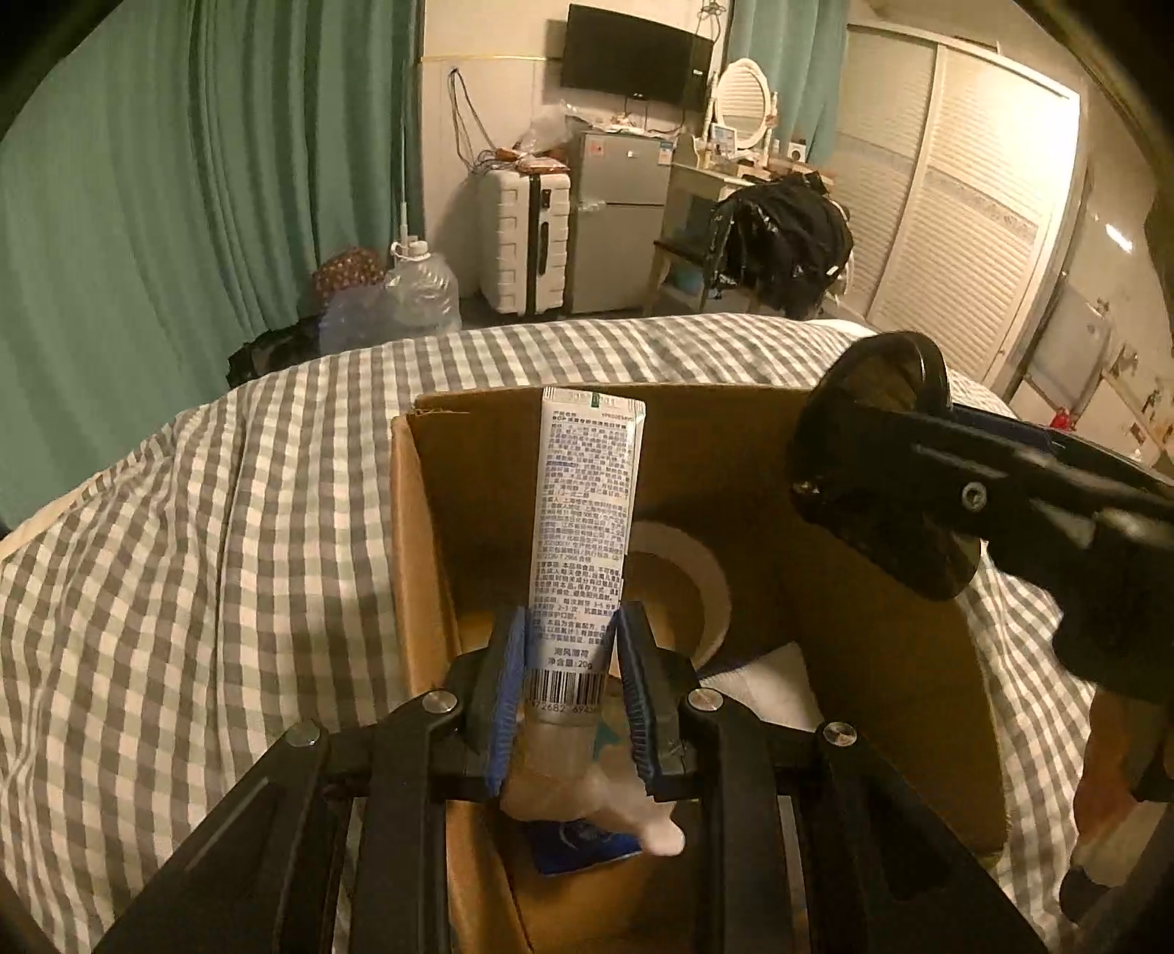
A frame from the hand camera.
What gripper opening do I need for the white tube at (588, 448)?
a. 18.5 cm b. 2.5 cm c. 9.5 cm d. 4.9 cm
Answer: b. 2.5 cm
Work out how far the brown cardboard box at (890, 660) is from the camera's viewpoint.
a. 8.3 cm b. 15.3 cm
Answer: b. 15.3 cm
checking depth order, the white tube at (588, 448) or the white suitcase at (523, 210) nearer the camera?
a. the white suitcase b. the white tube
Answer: b. the white tube
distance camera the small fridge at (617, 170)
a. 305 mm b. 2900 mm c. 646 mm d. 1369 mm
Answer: d. 1369 mm
